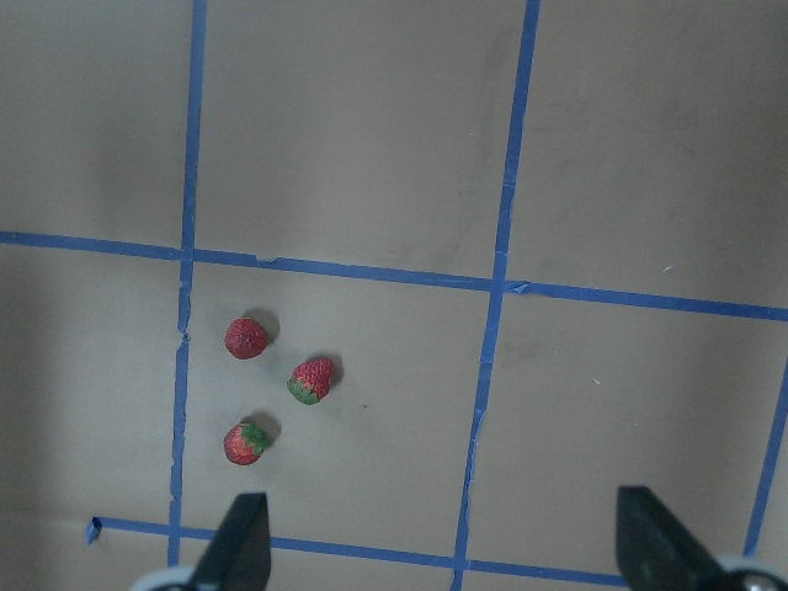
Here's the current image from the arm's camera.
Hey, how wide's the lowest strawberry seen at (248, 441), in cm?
around 3.1cm
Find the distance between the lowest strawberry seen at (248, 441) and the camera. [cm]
around 44.1cm
